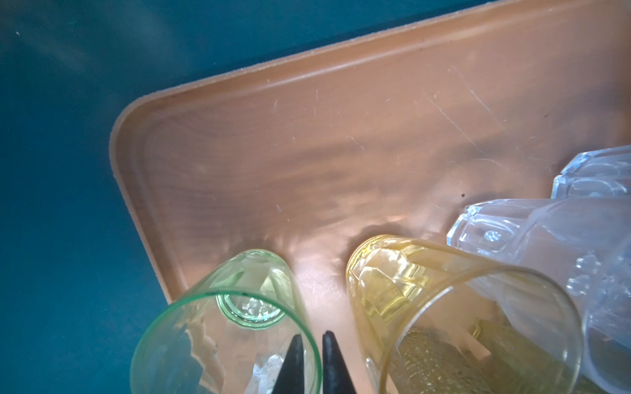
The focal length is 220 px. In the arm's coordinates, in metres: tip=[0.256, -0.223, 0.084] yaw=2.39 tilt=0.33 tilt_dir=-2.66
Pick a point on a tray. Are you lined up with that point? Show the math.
Tray: pixel (307, 152)
Where the gripper would land: (297, 273)
Error right in the picture ≈ 0.007 m
Error up in the picture ≈ 0.082 m
Picture right, in the arm's axes = (cos(yaw), sin(yaw)) = (cos(2.39), sin(2.39)) = (-0.731, 0.683)
Picture up, in the arm's axes = (-sin(yaw), cos(yaw)) = (-0.683, -0.731)
Move = error right * picture right + error up * picture up = 0.007 * (-0.731, 0.683) + 0.082 * (-0.683, -0.731) = (-0.061, -0.055) m
Goal = tip + move = (0.256, -0.223) + (-0.061, -0.055) = (0.195, -0.278) m
Distance to move = sqrt((-0.061)^2 + (-0.055)^2) = 0.082 m
Lined up (within 0.02 m)? 0.082 >= 0.02, so no
